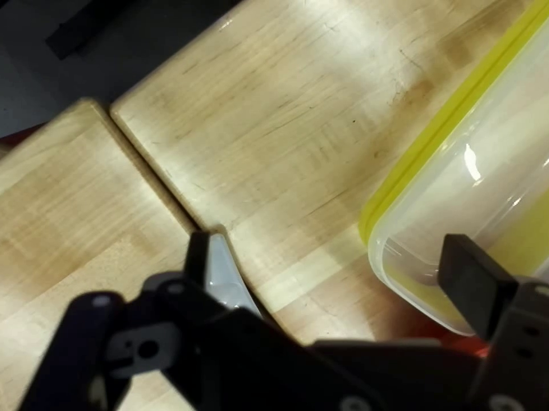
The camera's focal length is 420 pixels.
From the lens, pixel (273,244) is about 0.329 m away.
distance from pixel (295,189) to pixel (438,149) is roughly 0.106 m
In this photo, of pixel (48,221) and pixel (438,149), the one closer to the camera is pixel (438,149).
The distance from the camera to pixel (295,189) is 0.319 m.
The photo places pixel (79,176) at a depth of 0.306 m.
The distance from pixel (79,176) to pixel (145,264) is 0.084 m.
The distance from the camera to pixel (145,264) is 0.327 m.
